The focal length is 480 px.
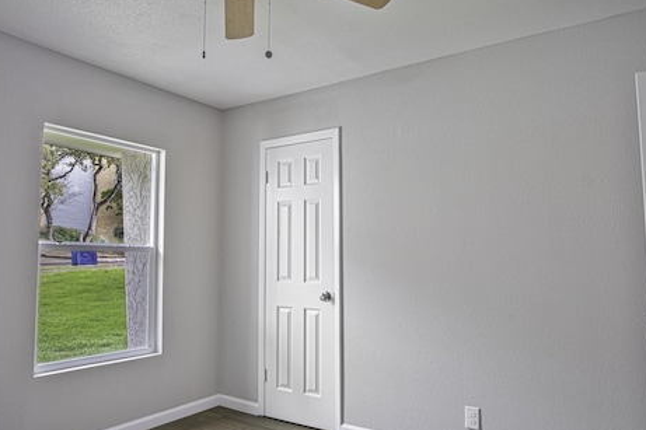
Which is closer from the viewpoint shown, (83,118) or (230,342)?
(83,118)

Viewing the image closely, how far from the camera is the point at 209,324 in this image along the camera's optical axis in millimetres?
4138

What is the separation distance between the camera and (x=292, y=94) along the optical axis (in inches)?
156

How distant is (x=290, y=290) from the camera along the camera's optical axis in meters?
3.82

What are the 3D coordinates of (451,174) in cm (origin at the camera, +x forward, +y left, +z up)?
(317, -84, 27)

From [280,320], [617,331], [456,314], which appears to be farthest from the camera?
[280,320]

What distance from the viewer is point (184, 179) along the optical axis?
399cm

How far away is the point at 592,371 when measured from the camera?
2.64 metres

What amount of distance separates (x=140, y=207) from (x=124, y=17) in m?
1.51

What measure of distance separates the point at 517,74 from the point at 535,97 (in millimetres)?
187

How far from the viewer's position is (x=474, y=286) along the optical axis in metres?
3.03

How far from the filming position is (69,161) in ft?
10.9

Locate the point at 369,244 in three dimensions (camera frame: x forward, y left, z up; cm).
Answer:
(347, -33, -21)

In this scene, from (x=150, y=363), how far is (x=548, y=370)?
9.00 ft

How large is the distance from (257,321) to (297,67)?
2.05m

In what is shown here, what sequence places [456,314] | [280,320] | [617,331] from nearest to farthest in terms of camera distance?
[617,331]
[456,314]
[280,320]

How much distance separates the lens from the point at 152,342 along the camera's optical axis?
372cm

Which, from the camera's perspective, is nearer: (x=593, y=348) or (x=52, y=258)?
(x=593, y=348)

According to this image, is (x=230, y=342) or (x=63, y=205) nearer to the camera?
(x=63, y=205)

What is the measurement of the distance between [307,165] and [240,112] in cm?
92

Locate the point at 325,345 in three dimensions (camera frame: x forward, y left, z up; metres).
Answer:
(3.59, -0.02, -0.98)

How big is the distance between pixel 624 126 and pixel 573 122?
250 millimetres

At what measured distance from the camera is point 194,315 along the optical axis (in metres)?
4.00
